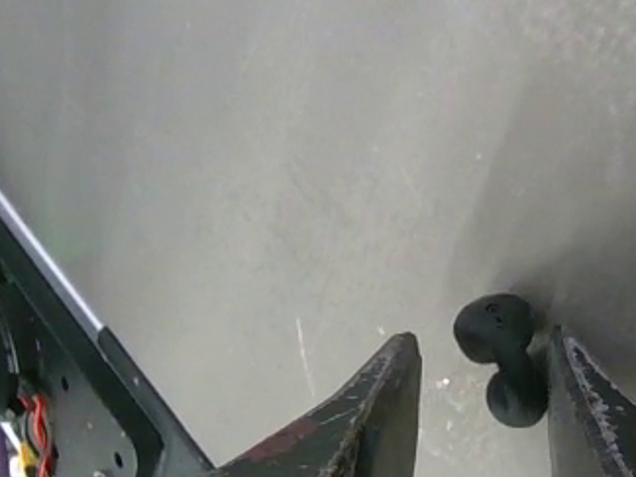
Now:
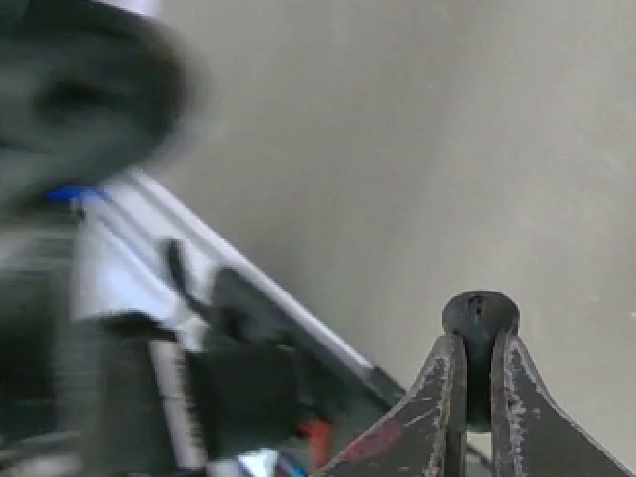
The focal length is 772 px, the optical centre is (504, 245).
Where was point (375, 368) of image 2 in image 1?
[104, 329]
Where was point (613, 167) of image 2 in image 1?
[416, 112]
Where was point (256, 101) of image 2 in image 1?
out of view
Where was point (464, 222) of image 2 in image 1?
[198, 151]
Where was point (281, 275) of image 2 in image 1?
out of view
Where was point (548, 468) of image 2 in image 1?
on the gripper
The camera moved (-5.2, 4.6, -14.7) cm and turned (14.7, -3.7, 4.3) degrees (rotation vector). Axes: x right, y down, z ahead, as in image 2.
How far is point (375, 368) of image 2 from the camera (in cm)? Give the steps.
Same point in image 1: (104, 329)
Lens distortion: small
Corrected for the turn = (104, 329) rotated by (-14.7, 3.7, -4.3) degrees = (156, 564)
Parallax in x = 156 − 375 = -219 px
Pixels from centre = 156 − 504 = -348 px
Depth = (focal length × move right − pixels from centre × move ahead) / parallax = (772 × (-5.2) − (-348) × (-14.7)) / (-219) = (-4014.4 − 5115.6) / (-219) = -9130 / (-219) = 41.7 cm
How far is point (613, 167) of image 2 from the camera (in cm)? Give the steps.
Same point in image 1: (416, 112)
Lens distortion: small
Corrected for the turn = (416, 112) rotated by (-14.7, 3.7, -4.3) degrees = (465, 317)
Parallax in y = 317 − 167 = 150 px
Pixels from centre = 317 − 245 = 72 px
Depth = (focal length × move down − pixels from centre × move ahead) / parallax = (772 × 4.6 − 72 × (-14.7)) / 150 = (3551.2 − (-1058.4)) / 150 = 4609.6 / 150 = 30.7 cm
